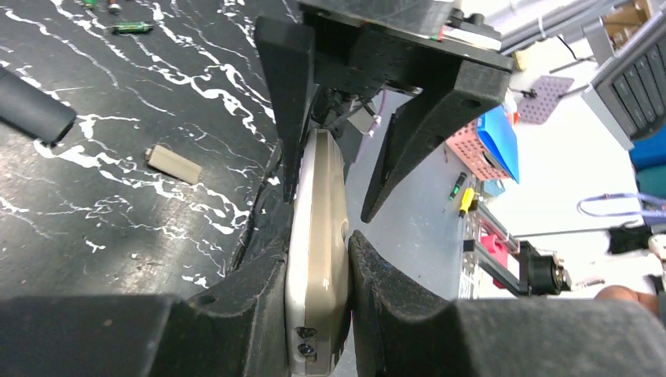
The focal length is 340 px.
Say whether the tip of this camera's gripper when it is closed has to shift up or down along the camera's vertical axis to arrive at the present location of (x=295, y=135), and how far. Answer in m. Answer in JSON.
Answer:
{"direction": "up", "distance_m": 0.046}

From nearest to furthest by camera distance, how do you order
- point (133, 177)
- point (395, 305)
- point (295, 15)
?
point (395, 305)
point (133, 177)
point (295, 15)

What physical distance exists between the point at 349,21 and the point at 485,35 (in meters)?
0.054

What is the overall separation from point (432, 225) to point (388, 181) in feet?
1.804

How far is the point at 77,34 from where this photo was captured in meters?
0.333

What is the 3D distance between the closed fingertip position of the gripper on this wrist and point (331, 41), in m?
0.091

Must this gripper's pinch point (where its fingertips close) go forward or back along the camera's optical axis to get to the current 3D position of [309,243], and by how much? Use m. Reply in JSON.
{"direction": "back", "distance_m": 0.039}

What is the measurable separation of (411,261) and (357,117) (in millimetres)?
282

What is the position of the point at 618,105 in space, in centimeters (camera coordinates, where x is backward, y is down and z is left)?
(-65.9, -16.9, -57.4)

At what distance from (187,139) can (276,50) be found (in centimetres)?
29.5

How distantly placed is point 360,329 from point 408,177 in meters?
0.607

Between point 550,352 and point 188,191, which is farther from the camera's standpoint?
point 188,191

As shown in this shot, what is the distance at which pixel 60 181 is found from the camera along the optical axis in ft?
0.991

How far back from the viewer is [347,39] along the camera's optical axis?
0.160 meters

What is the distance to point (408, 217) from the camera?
650 mm

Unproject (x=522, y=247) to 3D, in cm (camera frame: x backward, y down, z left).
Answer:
(-97.3, 16.2, -56.5)

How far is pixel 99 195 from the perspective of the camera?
32.0cm

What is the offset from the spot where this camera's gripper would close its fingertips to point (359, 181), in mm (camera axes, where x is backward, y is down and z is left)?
(-427, -36, -57)

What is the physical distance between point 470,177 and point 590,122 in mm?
2058

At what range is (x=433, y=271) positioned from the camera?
2.208 ft

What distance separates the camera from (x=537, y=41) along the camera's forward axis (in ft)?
2.269

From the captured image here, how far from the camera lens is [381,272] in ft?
0.301

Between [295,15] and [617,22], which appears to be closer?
[295,15]

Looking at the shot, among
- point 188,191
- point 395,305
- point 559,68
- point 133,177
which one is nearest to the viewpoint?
point 395,305

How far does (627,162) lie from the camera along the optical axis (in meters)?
2.044

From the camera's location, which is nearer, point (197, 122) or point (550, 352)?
point (550, 352)

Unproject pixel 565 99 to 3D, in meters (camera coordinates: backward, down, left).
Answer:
(-2.467, -0.680, -1.751)
